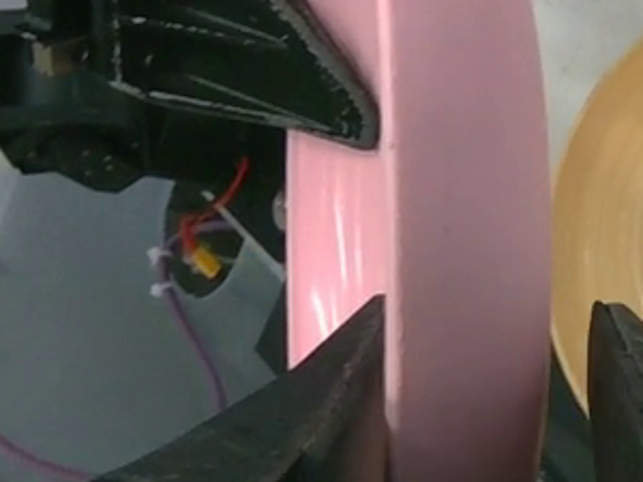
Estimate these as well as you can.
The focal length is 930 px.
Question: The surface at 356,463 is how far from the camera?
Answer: 10 cm

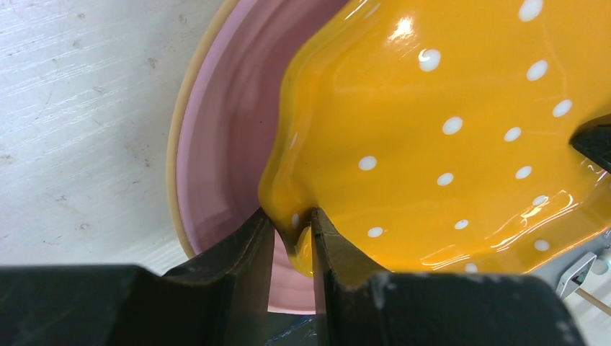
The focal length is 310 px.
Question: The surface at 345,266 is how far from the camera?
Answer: 8 cm

